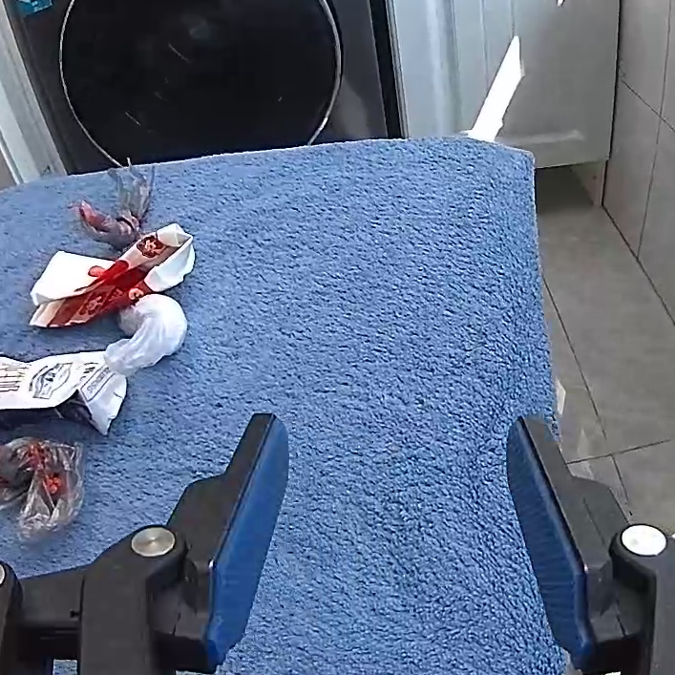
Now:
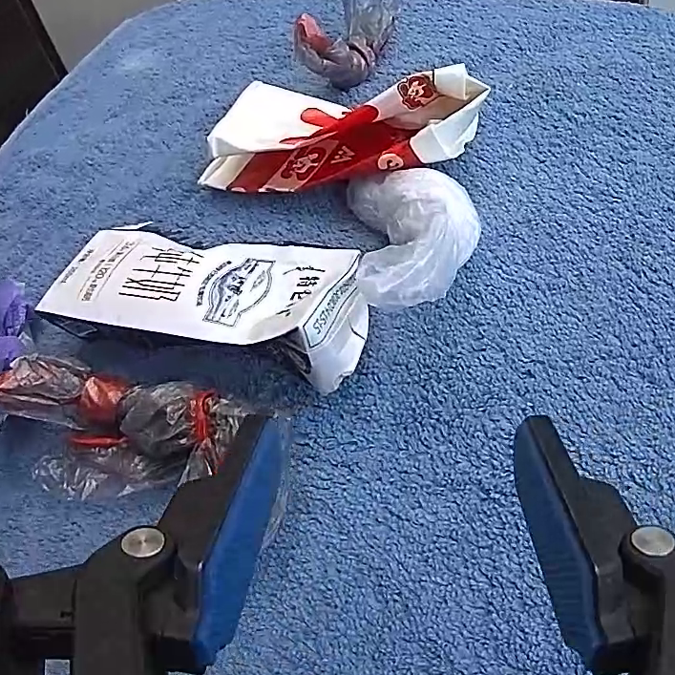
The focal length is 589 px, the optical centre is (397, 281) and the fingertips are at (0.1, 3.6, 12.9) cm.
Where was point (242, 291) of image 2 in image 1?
[53, 380]
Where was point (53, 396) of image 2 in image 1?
out of view
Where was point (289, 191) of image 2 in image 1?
[84, 322]
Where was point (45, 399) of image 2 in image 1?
out of view
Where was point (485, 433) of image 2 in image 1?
[193, 441]
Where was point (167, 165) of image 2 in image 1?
[10, 316]
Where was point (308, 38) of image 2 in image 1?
[87, 218]
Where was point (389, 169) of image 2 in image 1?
[135, 298]
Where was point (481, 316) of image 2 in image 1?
[192, 378]
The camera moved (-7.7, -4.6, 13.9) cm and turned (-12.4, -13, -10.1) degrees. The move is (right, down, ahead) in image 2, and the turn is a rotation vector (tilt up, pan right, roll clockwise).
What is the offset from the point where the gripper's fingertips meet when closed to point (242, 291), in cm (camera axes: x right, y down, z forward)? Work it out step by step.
Same point in image 1: (53, 380)
Lens distortion: too large to triangulate
Depth by eye: about 20.6 cm
Right of the camera: about -5.6 cm
Down from the camera: about 0.4 cm
From the fingertips = (right, down, depth) - fingertips = (-5.6, 0.4, 20.6) - (0.1, 3.6, 12.9) = (-5.7, -3.2, 7.7) cm
Would closing now pinch that exact spot? no
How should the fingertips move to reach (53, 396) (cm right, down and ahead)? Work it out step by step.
Same point in image 1: out of view, so can't triangulate
Depth by eye: about 19.2 cm
Right of the camera: about -13.0 cm
Down from the camera: about 4.4 cm
From the fingertips = (right, down, depth) - fingertips = (-13.0, 4.4, 19.2) - (0.1, 3.6, 12.9) = (-13.1, 0.8, 6.3) cm
Would closing now pinch that exact spot? no
